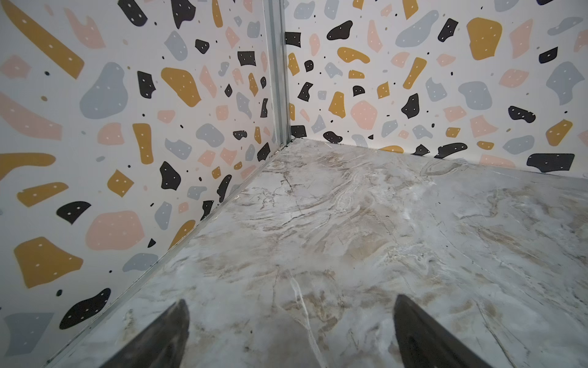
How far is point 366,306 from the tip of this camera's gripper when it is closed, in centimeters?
14.1

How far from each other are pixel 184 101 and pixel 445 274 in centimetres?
40.1

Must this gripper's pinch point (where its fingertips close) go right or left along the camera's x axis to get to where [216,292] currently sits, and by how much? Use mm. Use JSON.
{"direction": "left", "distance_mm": 79}

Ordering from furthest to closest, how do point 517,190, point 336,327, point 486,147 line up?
point 486,147 → point 517,190 → point 336,327

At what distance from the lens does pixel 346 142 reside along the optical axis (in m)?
0.516

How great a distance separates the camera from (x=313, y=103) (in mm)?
502

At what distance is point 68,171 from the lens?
0.214 metres

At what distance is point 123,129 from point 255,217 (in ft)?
0.636

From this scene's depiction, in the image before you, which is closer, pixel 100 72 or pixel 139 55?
pixel 100 72

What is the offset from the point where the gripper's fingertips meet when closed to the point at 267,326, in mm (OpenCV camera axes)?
(-20, 65, 100)

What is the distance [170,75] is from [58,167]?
16.5 cm

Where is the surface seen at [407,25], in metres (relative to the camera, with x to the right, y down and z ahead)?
(0.207, -0.275, 0.362)

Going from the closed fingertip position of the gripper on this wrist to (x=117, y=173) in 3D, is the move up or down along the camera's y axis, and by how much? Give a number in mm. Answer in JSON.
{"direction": "up", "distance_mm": 75}

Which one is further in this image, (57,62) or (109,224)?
(109,224)

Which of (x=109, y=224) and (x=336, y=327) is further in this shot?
(x=109, y=224)

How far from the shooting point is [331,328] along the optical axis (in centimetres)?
18.9

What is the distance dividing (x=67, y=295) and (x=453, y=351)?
347 millimetres

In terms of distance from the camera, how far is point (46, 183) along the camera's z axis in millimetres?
201

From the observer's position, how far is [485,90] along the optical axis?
14.21 inches

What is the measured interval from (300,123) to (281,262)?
388 mm

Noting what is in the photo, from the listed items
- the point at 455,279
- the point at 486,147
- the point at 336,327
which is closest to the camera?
the point at 336,327

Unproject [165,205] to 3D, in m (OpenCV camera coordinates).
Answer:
(-0.190, 0.017, 0.315)

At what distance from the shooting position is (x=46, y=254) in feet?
0.688

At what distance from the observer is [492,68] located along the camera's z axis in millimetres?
344

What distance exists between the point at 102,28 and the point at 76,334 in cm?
32.6

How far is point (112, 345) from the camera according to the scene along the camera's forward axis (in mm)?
189

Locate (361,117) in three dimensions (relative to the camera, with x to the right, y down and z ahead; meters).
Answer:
(0.163, -0.162, 0.471)
